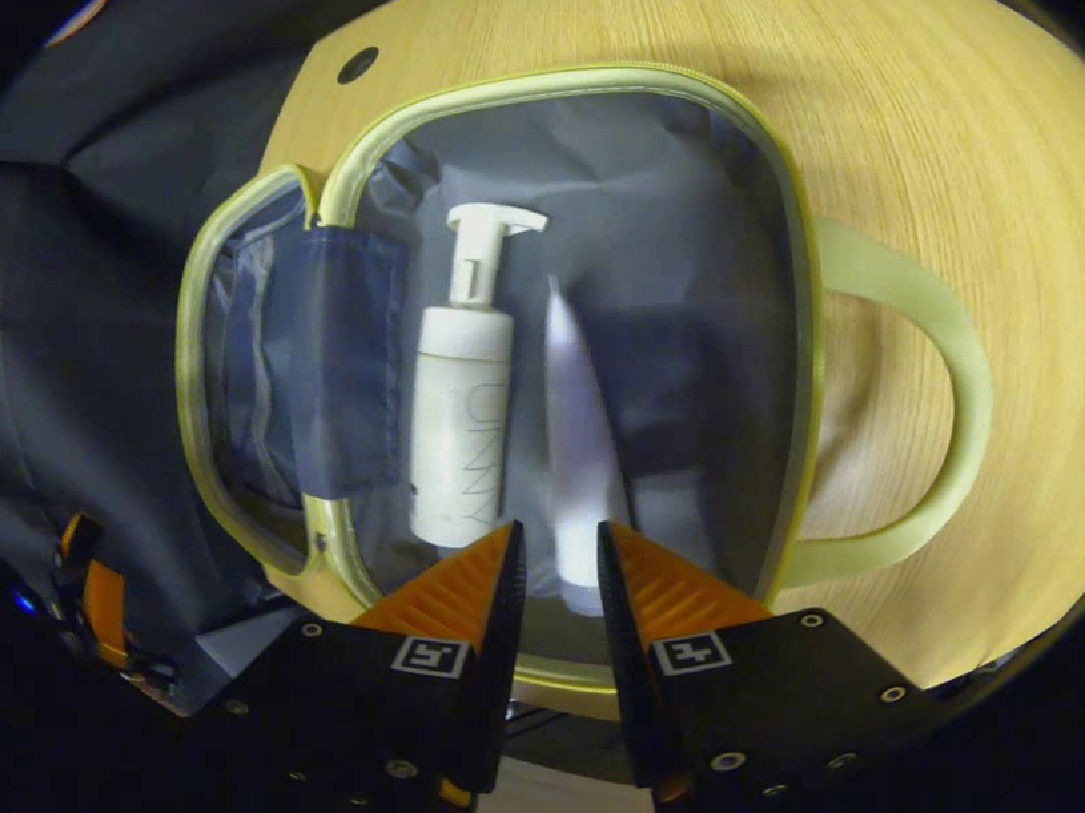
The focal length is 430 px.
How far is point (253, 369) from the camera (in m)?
0.279
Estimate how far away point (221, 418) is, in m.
0.297
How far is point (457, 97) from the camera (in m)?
0.167
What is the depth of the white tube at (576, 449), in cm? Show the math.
Physical size ≈ 2.7 cm
Opposite edges: (549, 450), (614, 448)
Size in pixels = sqrt((614 - 549)^2 + (450 - 448)^2) = 65 px
Distance from the camera = focal length * physical size / size in pixels = 430 * 2.7 / 65 = 17.9 cm
